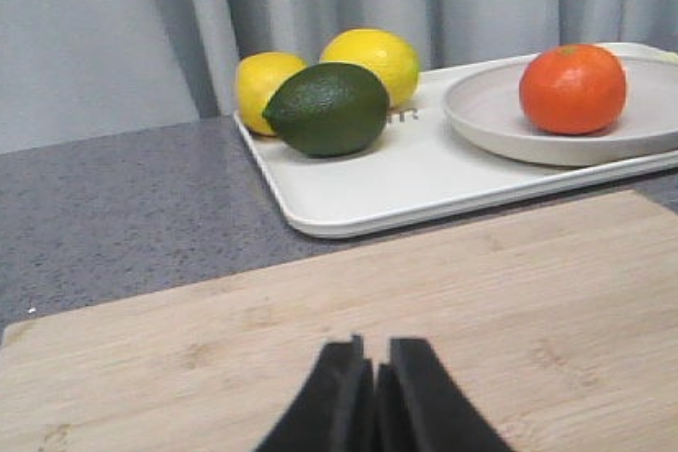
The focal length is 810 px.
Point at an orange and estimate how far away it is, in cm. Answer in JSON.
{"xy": [570, 89], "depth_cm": 52.6}
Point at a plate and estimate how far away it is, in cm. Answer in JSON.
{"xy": [670, 110], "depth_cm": 59.1}
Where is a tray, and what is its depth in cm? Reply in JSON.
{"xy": [392, 185], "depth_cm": 50.9}
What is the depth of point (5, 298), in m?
0.420
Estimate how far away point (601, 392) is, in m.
0.291
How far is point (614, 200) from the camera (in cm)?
43.6
